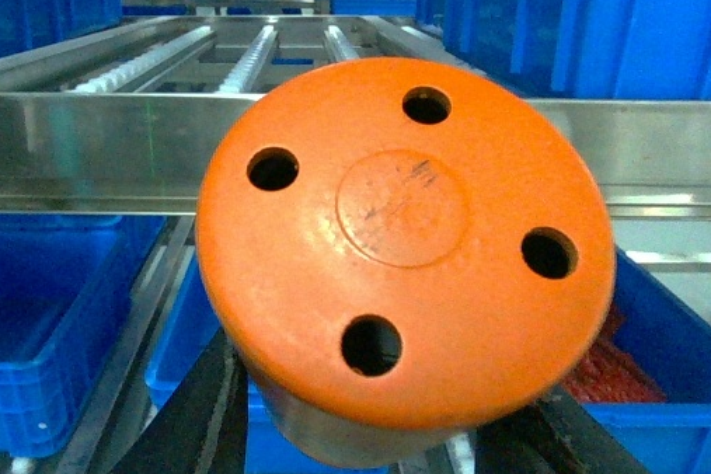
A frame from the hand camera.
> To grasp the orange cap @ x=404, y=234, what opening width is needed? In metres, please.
0.048 m
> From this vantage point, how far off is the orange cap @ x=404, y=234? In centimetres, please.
6.4 cm
